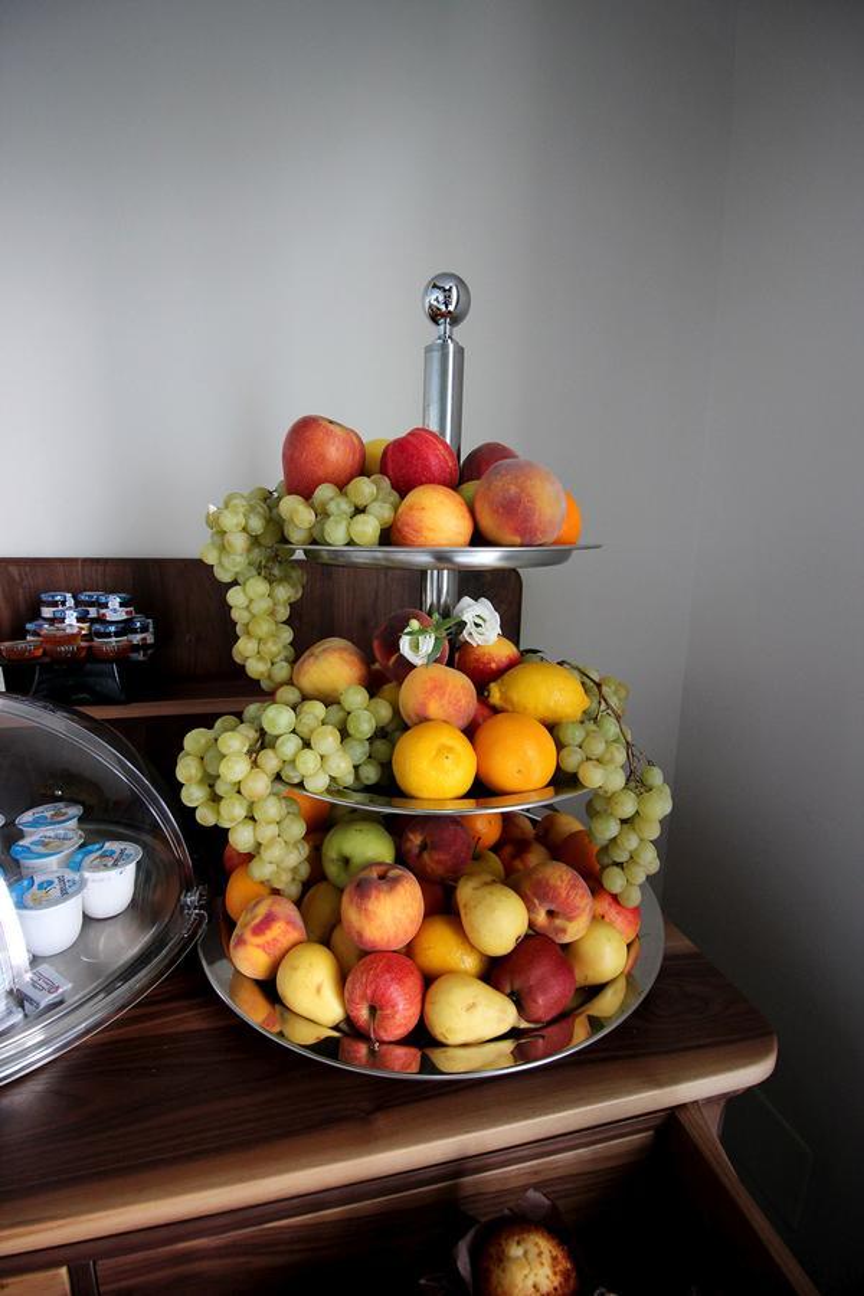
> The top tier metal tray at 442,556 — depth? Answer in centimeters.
68.4 centimeters
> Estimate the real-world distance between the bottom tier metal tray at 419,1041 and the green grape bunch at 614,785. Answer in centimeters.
27.6 centimeters
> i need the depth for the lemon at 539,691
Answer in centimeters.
78.6 centimeters
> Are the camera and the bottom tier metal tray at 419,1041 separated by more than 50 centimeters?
yes
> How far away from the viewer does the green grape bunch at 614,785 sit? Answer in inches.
30.3 inches
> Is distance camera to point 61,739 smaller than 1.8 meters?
yes
